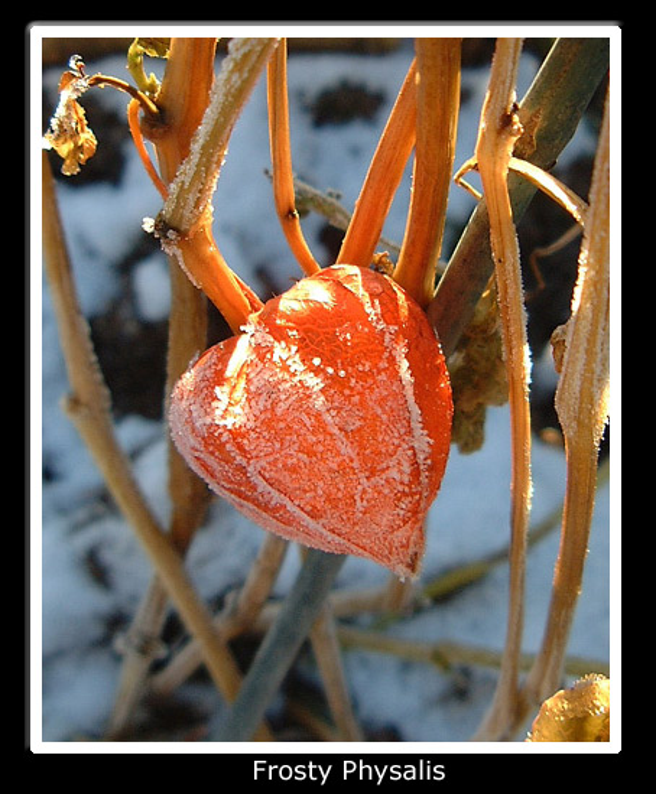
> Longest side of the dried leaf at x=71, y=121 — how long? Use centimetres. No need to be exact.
2 cm
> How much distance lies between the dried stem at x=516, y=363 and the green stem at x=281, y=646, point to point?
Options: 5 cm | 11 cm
11 cm
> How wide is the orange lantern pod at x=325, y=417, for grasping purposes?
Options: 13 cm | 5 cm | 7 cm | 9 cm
5 cm
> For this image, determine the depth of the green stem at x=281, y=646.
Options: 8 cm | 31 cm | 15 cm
31 cm
